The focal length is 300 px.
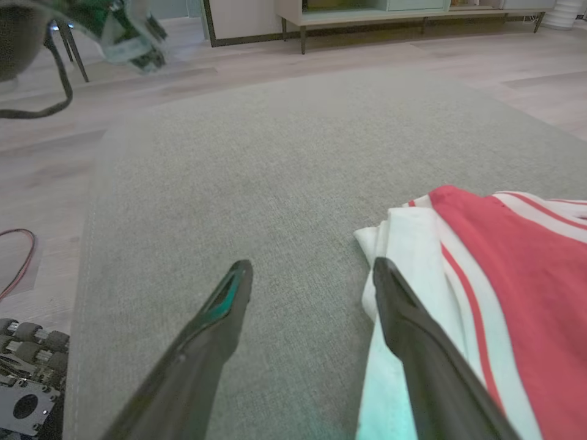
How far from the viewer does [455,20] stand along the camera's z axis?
2402 mm

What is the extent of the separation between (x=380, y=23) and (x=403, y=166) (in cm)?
235.3

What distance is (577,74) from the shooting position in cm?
151.7

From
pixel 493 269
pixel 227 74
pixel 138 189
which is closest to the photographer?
pixel 493 269

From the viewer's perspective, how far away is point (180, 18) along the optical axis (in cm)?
262.8

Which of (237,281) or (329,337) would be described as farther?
(329,337)

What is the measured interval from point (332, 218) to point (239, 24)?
208.3 centimetres

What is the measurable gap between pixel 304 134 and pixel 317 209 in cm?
11.2

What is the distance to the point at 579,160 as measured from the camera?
0.827 feet

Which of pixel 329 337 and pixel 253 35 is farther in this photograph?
pixel 253 35

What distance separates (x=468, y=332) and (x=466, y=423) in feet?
0.290

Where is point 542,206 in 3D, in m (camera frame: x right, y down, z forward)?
(0.152, -0.009, 0.175)

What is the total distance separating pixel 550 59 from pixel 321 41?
1359 mm

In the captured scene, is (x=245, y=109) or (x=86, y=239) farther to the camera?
(x=245, y=109)

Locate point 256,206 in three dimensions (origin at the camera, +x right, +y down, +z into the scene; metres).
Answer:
(-0.026, -0.009, 0.220)

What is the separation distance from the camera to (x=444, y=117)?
0.320 metres

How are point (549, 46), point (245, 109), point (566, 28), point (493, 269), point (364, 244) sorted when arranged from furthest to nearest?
point (566, 28) > point (549, 46) > point (245, 109) > point (364, 244) > point (493, 269)

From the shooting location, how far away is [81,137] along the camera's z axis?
1.185m

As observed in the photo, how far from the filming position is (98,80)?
164.3 cm

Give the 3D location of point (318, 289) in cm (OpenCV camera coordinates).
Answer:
(1.4, 3.9, 16.5)

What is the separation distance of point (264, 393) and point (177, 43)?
93.71 inches

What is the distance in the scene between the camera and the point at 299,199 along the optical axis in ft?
0.721

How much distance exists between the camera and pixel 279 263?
0.181 m
